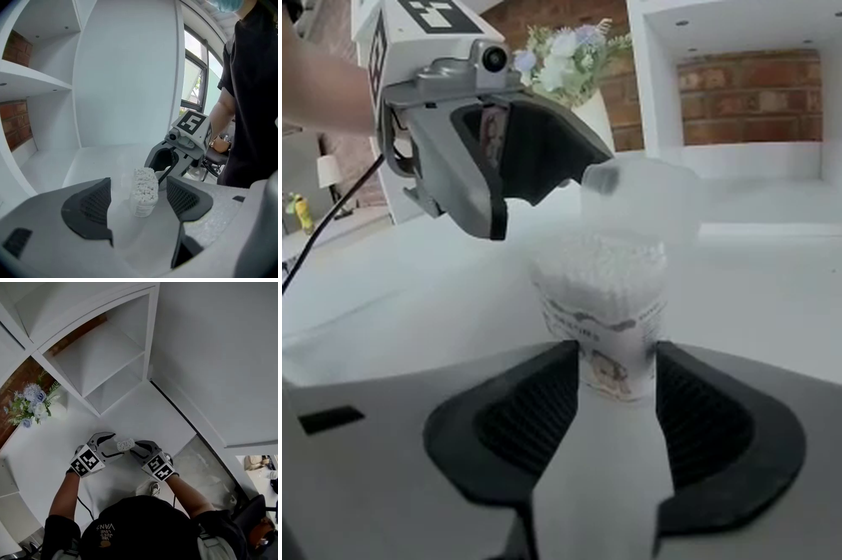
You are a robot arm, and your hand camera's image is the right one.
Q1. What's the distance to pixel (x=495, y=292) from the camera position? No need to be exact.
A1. 0.27m

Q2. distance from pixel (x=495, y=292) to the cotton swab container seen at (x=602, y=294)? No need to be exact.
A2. 0.20m

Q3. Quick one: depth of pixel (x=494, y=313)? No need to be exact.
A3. 0.24m

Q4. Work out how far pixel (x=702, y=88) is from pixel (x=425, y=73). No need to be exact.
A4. 0.51m

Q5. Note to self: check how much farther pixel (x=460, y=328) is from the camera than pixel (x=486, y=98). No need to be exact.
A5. 0.09m

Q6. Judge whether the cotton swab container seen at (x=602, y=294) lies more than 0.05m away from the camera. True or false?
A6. True

